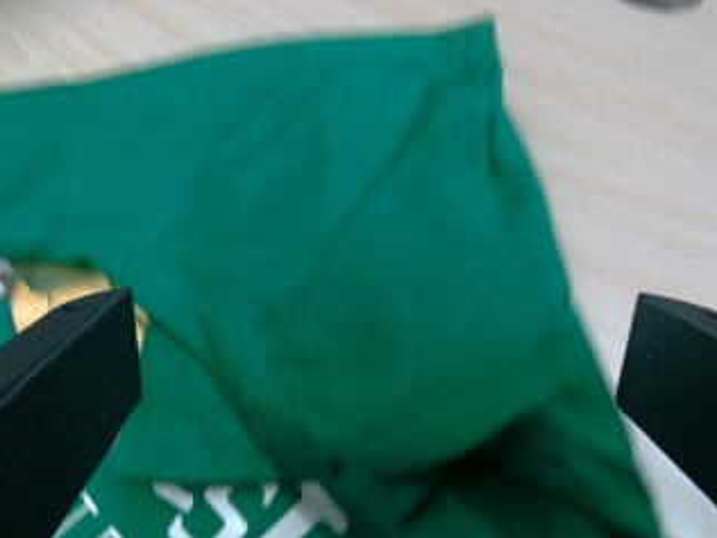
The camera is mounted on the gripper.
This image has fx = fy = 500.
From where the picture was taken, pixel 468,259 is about 170mm away.
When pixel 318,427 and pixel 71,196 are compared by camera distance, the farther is pixel 71,196.
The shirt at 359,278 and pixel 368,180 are 40mm apart.
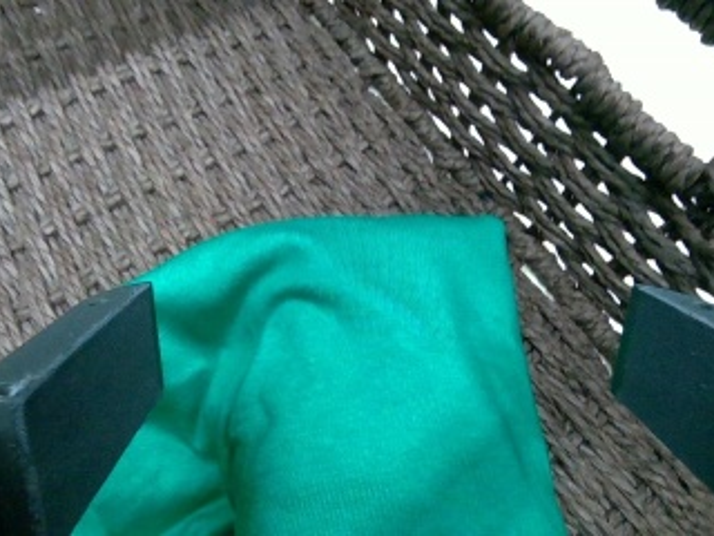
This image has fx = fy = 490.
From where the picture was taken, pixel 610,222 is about 148mm away.
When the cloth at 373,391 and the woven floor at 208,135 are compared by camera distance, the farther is the woven floor.
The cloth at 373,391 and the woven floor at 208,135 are 132mm apart.
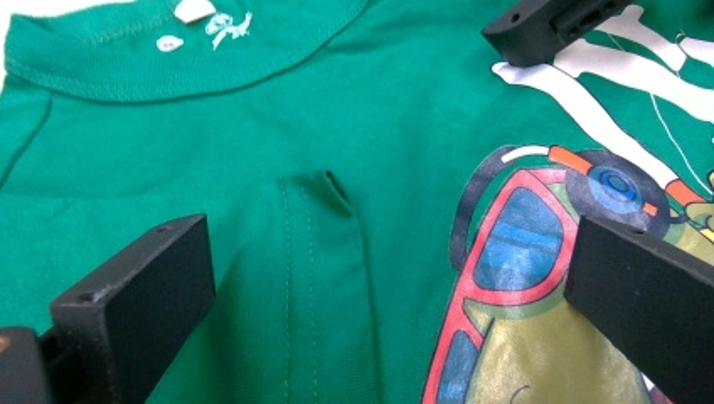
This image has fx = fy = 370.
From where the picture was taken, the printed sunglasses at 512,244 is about 90mm away.
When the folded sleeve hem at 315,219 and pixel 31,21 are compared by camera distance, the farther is pixel 31,21.
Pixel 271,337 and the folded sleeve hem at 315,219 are 30mm apart.
